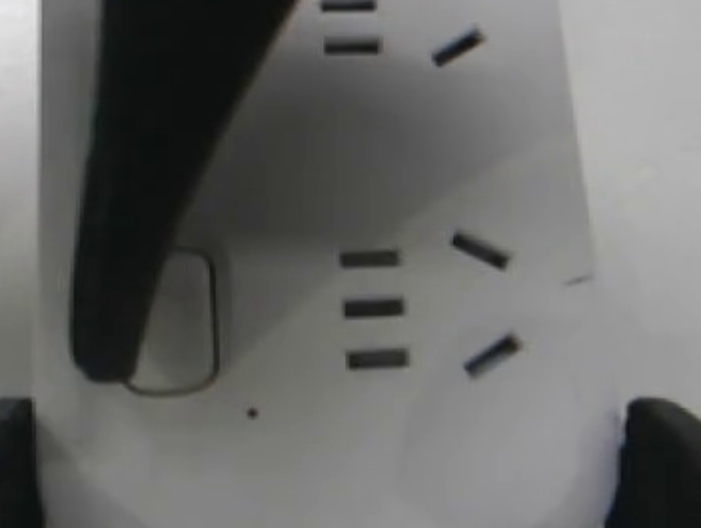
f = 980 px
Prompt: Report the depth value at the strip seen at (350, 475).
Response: about 11.5 cm

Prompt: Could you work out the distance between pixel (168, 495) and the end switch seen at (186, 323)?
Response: about 2.0 cm

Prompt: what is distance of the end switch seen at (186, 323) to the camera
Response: about 11.8 cm

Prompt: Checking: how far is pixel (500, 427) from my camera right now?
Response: about 11.9 cm

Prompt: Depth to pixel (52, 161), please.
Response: about 12.4 cm

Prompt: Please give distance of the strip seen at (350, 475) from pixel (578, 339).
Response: about 3.3 cm

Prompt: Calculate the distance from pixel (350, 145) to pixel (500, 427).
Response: about 4.0 cm

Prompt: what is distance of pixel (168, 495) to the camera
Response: about 11.3 cm

